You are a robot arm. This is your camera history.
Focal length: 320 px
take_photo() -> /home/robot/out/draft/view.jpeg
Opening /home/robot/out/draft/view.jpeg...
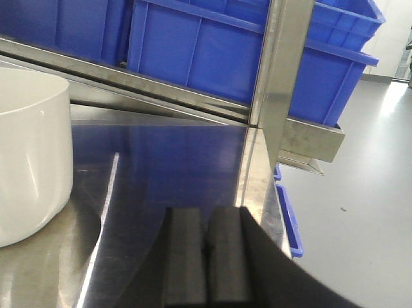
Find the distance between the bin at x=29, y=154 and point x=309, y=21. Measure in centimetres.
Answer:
About 44.7 cm
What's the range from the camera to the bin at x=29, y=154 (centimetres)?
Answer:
About 23.1 cm
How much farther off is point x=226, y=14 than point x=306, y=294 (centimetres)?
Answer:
About 50.9 cm
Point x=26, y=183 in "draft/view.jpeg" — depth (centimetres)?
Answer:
About 24.0 cm
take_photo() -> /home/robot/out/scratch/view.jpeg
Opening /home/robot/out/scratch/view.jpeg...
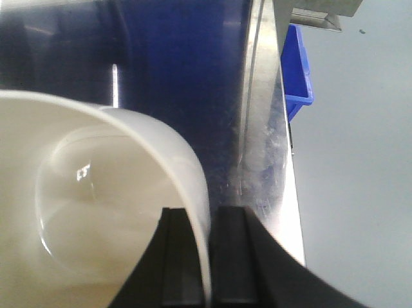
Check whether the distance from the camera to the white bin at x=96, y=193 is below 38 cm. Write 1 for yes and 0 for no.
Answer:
1
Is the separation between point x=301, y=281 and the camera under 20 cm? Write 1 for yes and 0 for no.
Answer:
1
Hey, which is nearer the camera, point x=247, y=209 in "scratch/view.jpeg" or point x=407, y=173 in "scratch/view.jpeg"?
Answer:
Point x=247, y=209 in "scratch/view.jpeg"
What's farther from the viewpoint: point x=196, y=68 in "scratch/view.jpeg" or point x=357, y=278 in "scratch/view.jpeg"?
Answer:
Point x=357, y=278 in "scratch/view.jpeg"
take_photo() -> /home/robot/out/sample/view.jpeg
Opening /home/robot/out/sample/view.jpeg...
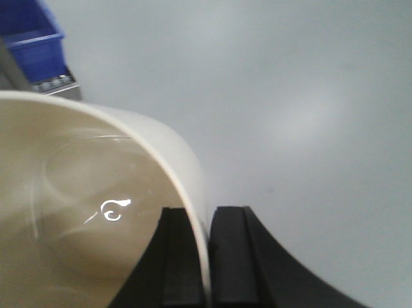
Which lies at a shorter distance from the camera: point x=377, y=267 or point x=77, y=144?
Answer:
Point x=77, y=144
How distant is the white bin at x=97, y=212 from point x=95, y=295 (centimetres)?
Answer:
About 4.3 cm
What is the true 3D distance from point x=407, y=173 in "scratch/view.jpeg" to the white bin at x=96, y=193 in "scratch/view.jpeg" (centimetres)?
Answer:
About 126.7 cm
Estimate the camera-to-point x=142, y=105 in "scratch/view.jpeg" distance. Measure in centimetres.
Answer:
About 35.5 cm
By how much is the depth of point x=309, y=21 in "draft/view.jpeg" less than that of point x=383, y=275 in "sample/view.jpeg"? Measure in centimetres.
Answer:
59.1 cm
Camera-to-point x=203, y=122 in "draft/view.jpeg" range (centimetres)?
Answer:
About 58.1 cm
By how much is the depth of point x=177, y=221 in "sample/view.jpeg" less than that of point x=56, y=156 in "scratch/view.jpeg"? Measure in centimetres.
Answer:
5.2 cm
